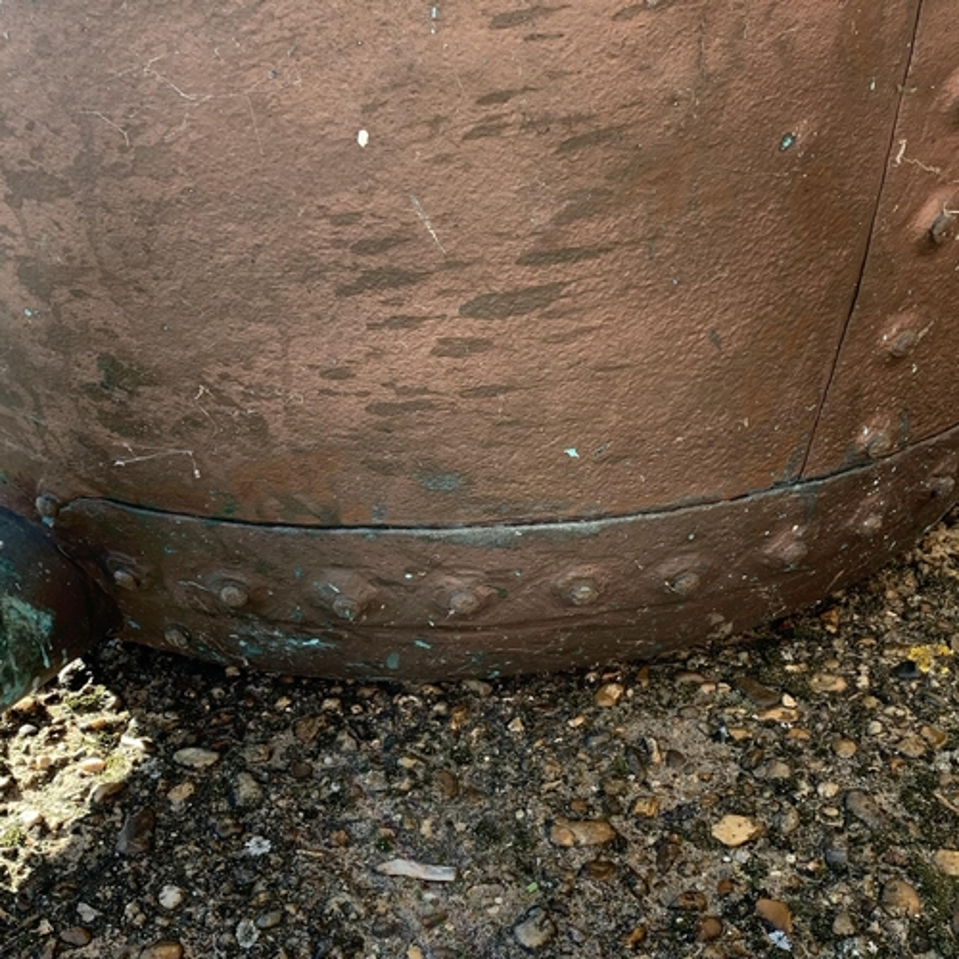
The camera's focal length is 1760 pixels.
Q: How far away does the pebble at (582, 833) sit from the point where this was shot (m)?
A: 0.653 m
